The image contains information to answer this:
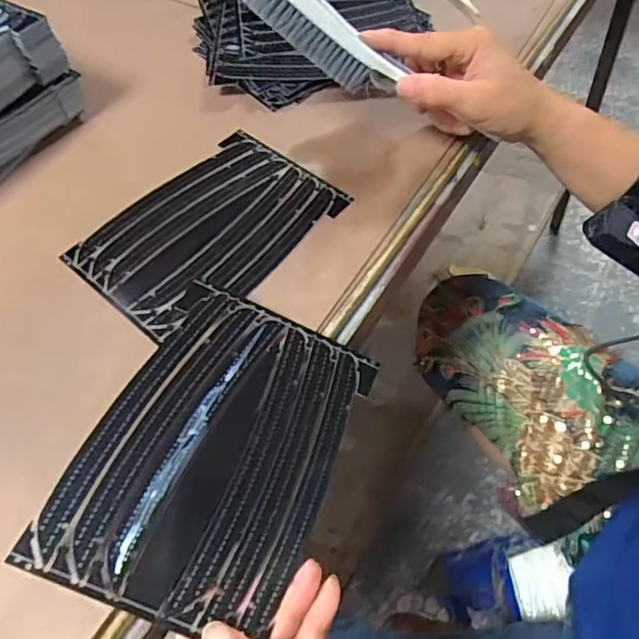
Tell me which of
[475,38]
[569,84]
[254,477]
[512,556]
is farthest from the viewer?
[569,84]

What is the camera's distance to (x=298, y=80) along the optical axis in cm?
45.3

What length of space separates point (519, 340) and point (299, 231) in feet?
0.965

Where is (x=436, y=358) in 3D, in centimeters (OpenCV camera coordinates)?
(13.4, 4.3, 62.7)

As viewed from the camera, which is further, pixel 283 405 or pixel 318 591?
pixel 283 405

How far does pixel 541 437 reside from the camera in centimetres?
52.4

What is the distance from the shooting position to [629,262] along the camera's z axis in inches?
14.60

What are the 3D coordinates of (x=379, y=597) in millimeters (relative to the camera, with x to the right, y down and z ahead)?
(104, 446, 948)

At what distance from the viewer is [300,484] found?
12.32 inches

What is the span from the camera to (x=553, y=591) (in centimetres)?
52.4

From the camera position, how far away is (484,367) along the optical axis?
1.908 feet

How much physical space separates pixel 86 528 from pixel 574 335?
18.43 inches

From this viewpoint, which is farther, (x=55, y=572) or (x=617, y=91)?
(x=617, y=91)

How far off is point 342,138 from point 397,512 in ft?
2.501

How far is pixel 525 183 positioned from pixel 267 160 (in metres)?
0.716

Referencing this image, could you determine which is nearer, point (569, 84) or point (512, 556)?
point (512, 556)

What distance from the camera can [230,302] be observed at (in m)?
0.340

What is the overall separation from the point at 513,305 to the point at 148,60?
1.422 ft

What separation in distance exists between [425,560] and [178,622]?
791mm

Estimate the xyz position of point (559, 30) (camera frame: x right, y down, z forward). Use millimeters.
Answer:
(223, -269, 472)

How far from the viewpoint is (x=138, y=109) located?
47.9cm

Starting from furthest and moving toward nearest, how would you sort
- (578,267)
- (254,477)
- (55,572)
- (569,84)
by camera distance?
(569,84) → (578,267) → (254,477) → (55,572)

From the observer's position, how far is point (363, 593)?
0.951 m
